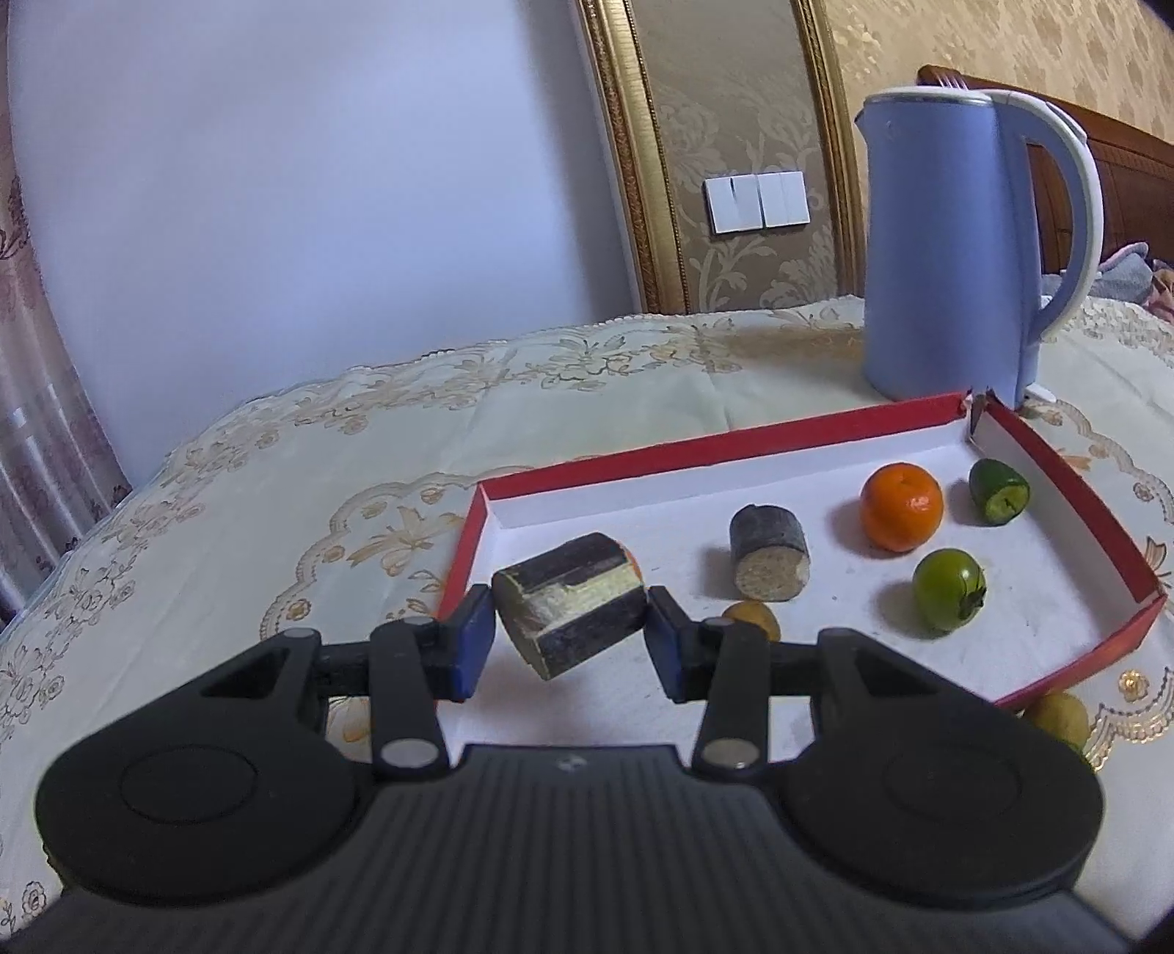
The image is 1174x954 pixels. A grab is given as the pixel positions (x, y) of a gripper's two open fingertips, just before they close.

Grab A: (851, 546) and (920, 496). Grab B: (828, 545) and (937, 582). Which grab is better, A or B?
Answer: A

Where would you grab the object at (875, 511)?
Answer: [[838, 515], [958, 538]]

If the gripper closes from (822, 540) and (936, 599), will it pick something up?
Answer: No

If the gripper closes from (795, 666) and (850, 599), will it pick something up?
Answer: No

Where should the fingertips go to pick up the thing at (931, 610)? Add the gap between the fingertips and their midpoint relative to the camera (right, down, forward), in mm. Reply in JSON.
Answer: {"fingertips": [[896, 590], [988, 622]], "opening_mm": 47, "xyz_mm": [160, 62, 190]}

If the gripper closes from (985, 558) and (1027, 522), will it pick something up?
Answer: No

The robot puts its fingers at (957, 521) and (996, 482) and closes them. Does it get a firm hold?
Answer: Yes

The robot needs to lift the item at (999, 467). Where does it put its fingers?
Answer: [[948, 468], [1042, 540]]

